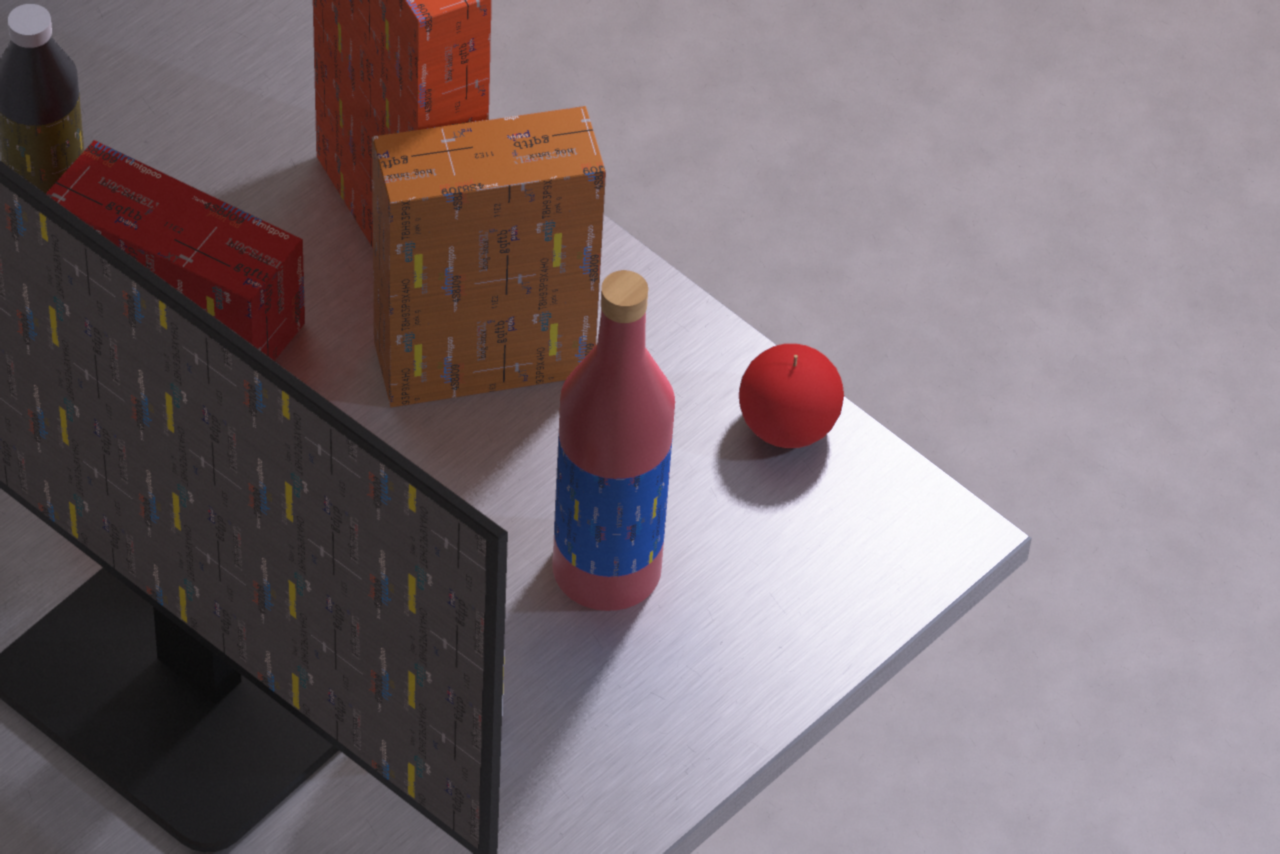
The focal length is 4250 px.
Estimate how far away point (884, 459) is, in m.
3.020
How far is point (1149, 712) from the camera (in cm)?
381.0
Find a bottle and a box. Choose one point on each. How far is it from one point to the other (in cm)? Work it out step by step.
Bottle: at (613, 459), depth ≈ 279.4 cm
Box: at (486, 254), depth ≈ 292.0 cm
Difference across the image ≈ 16.5 cm
Depth difference = 292.0 - 279.4 = 12.6 cm
Total distance = sqrt(difference across the image^2 + depth difference^2) = sqrt(16.5^2 + 12.6^2) = 20.8 cm
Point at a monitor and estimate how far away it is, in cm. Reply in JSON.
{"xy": [231, 559], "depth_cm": 267.5}
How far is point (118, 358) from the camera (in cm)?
261.1
